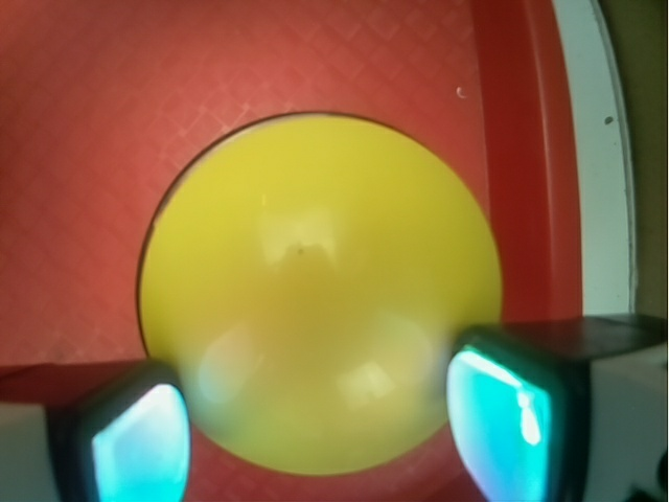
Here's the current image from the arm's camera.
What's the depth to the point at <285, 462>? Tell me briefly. Depth: 6.8 cm.
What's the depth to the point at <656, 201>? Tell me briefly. Depth: 10.6 cm.
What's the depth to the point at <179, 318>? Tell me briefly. Depth: 6.3 cm.
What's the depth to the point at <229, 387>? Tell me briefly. Depth: 6.5 cm.
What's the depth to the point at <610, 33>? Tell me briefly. Depth: 10.9 cm.
